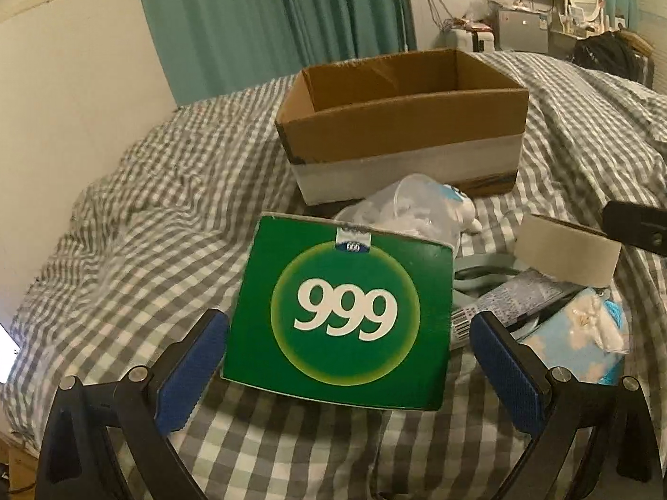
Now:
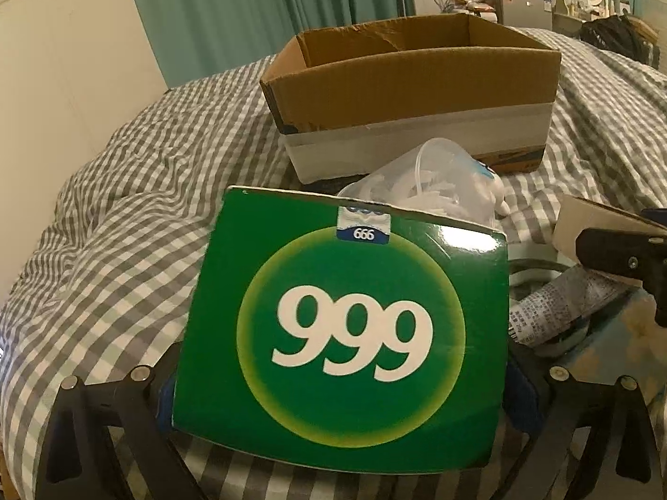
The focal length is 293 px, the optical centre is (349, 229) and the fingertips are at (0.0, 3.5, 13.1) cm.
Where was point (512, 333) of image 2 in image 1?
[465, 322]
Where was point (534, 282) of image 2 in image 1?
[494, 284]
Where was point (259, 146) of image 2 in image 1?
[269, 169]
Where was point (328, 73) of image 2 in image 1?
[330, 117]
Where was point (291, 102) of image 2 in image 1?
[299, 140]
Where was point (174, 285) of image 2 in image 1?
[201, 286]
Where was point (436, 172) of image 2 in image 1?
[413, 200]
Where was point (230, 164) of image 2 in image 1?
[243, 185]
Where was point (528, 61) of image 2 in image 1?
[501, 100]
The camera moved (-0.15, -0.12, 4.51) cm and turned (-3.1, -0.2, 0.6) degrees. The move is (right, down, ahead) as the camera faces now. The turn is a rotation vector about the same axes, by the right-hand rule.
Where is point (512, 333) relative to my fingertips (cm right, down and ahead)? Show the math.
Match in image 1: (465, 322)
Lens distortion: too large to triangulate
Estimated depth ≈ 10.7 cm
Right of the camera ≈ 7.1 cm
Down from the camera ≈ 4.5 cm
From the fingertips = (right, down, depth) - fingertips = (7.1, 4.5, 10.7) - (0.0, 3.5, 13.1) = (7.1, 1.0, -2.4) cm
Between the fingers? no
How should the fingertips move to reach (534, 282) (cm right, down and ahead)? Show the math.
Match in image 1: (494, 284)
Lens distortion: too large to triangulate
Estimated depth ≈ 13.4 cm
Right of the camera ≈ 10.1 cm
Down from the camera ≈ 2.9 cm
From the fingertips = (right, down, depth) - fingertips = (10.1, 2.9, 13.4) - (0.0, 3.5, 13.1) = (10.1, -0.6, 0.3) cm
Between the fingers? no
